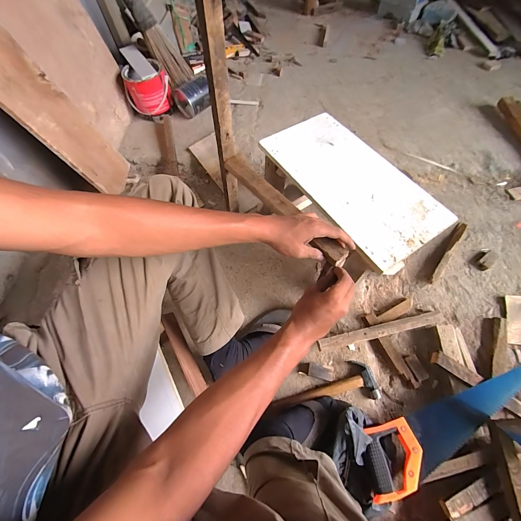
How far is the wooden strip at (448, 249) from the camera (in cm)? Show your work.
Edge pixels: (463, 222), (434, 283)
Real span: about 19.4 cm
Span in the image = sqrt((463 - 434)^2 + (283 - 222)^2) = 68 px
Focal length: about 260 px
Depth = focal length * real span / span in the image = 260 * 19.4 / 68 = 74.2 cm
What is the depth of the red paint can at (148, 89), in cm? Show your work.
Edge pixels: (147, 59), (162, 115)
Real span: about 22.0 cm
Span in the image = sqrt((162 - 147)^2 + (115 - 59)^2) = 58 px
Depth = focal length * real span / span in the image = 260 * 22.0 / 58 = 98.6 cm
